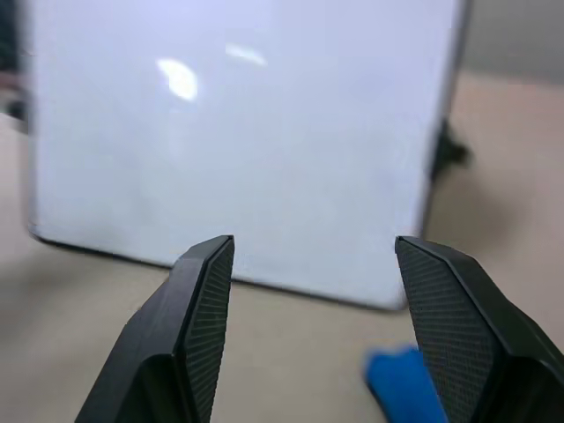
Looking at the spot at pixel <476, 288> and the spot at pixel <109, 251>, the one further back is the spot at pixel <109, 251>.
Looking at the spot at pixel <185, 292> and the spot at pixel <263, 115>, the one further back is the spot at pixel <263, 115>.
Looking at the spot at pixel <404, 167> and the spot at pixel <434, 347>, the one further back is the spot at pixel <404, 167>.
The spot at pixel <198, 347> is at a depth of 0.066 m.
